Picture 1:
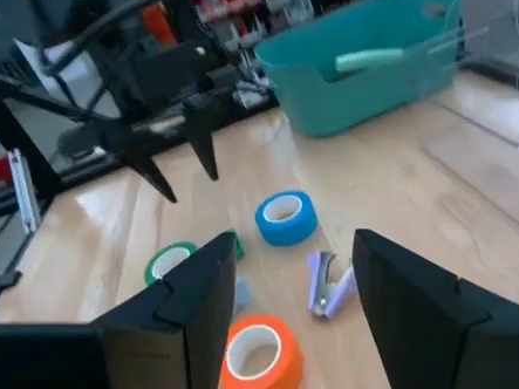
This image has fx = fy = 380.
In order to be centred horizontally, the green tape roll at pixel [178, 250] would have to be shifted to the right.
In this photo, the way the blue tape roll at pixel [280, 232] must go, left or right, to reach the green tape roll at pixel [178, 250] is left.
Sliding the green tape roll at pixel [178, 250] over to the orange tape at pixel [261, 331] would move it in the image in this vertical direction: down.
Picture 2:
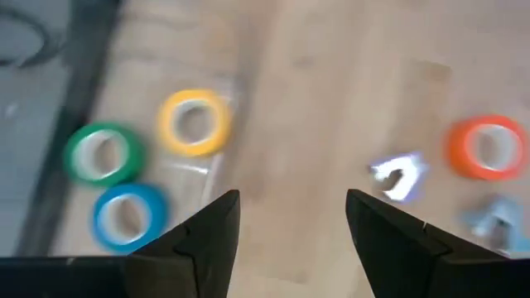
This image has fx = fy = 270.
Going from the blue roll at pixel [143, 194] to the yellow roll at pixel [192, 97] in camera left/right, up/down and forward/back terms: 4.4 centimetres to the right, 8.7 centimetres up and 0.2 centimetres forward.
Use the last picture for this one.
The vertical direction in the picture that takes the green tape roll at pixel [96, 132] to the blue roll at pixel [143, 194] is down.
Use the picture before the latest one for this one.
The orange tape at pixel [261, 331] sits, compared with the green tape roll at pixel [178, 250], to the right in the photo.
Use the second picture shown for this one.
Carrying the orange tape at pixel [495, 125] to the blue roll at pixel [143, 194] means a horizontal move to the left in the frame.
